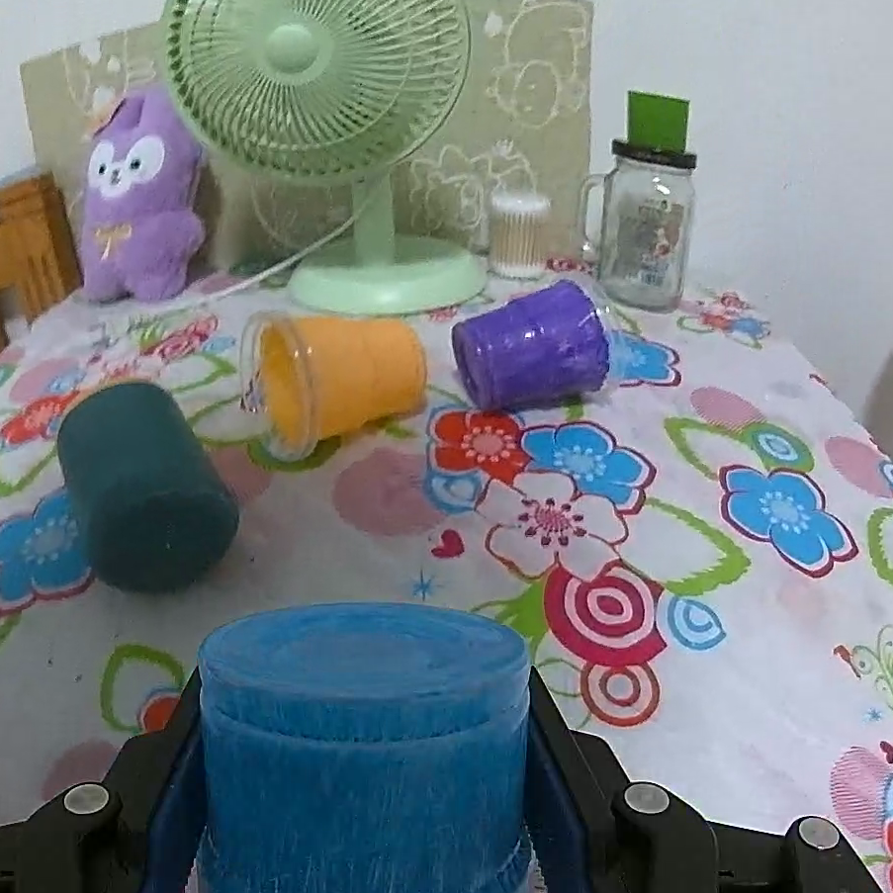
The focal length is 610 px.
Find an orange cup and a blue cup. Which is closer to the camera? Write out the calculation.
Orange cup: at (341, 380), depth ≈ 28.7 cm
Blue cup: at (366, 830), depth ≈ 7.4 cm
Depths: 7.4 < 28.7
Closer: blue cup
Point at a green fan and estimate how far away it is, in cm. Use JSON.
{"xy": [316, 48], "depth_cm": 29.6}
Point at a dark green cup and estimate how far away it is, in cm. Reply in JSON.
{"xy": [148, 498], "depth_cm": 22.1}
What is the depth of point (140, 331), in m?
0.485
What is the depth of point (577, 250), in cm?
57.0
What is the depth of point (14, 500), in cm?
31.3
